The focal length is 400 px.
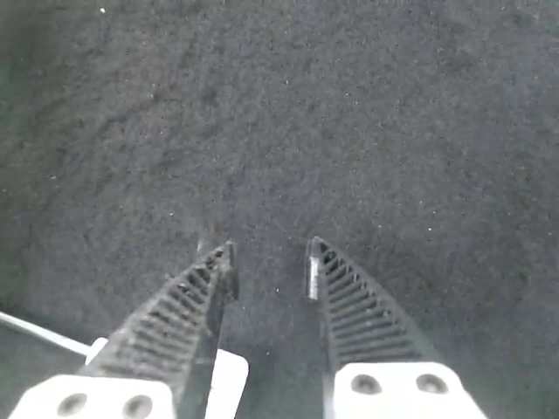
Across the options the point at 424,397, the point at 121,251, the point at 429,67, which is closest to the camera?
the point at 424,397

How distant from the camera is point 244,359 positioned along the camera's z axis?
0.154 m

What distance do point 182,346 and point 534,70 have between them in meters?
0.196

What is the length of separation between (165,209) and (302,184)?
2.28 inches

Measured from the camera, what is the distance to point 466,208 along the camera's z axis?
17.1 cm

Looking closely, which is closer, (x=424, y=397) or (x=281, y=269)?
(x=424, y=397)

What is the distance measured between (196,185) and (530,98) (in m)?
0.157

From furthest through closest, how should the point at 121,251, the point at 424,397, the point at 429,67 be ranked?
the point at 429,67, the point at 121,251, the point at 424,397

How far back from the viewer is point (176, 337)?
91mm

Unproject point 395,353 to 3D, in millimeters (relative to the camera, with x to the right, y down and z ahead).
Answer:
(26, 33, 87)

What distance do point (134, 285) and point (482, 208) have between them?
149mm

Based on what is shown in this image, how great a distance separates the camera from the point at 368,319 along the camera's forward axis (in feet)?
0.317

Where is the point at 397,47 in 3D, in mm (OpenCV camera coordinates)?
(56, -71, 182)

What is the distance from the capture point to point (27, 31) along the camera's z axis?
0.172m

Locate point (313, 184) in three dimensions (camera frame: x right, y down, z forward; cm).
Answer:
(1.6, -0.8, 16.8)

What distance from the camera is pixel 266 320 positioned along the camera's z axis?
0.158 m

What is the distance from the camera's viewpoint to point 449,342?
0.161 metres

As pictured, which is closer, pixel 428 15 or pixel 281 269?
pixel 281 269

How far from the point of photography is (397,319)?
9.6 cm

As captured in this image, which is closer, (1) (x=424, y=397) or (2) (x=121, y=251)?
(1) (x=424, y=397)

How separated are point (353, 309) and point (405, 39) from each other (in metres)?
0.138

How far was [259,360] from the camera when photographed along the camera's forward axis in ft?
0.509

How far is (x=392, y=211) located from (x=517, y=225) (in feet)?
0.180
